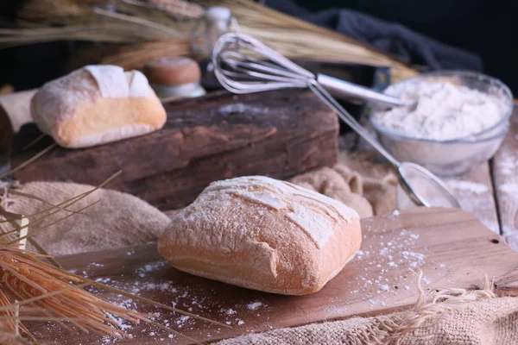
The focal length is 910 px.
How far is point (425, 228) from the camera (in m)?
0.668
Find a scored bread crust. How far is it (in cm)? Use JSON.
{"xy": [263, 236], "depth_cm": 60.2}
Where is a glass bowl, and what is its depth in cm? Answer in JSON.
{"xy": [451, 148], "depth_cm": 82.6}
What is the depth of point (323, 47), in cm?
103.4
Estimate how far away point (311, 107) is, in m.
0.842
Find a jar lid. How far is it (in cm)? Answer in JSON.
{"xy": [173, 71], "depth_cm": 87.9}
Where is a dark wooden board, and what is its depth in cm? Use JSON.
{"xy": [203, 147], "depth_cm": 79.6}
